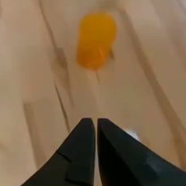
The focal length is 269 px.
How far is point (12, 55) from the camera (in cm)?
34.9
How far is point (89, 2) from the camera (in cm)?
39.8
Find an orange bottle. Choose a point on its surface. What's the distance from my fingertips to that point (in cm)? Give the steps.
Where the fingertips would meet: at (100, 132), depth ≈ 10.9 cm
Orange bottle: at (95, 39), depth ≈ 30.7 cm
Forward = object depth - fingertip depth = 30.7 - 10.9 = 19.8 cm
Right of the fingertips ≈ 1.4 cm
Down from the fingertips ≈ -7.3 cm
Straight-line distance = √(forward² + right² + down²) = √(19.8² + 1.4² + (-7.3)²) = 21.1 cm
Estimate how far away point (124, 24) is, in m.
0.386
